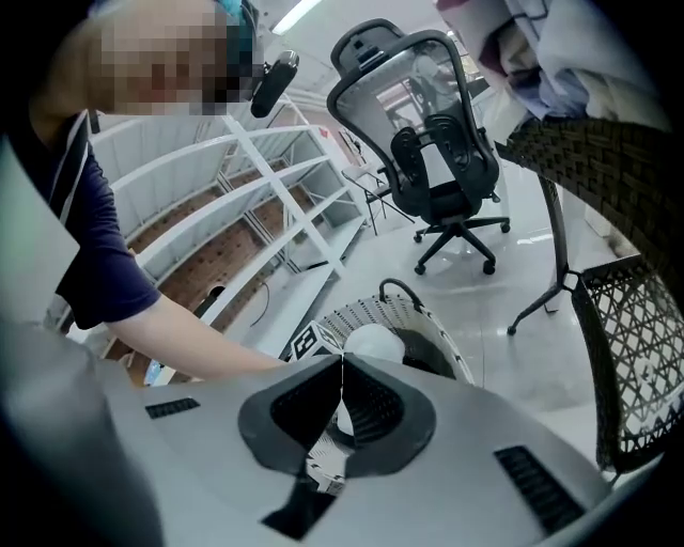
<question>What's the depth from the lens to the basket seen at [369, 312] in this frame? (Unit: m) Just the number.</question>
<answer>0.43</answer>
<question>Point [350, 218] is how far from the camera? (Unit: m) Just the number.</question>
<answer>2.10</answer>
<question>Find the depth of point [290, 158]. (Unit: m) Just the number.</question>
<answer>1.80</answer>
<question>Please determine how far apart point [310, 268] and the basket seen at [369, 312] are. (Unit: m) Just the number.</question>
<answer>1.34</answer>
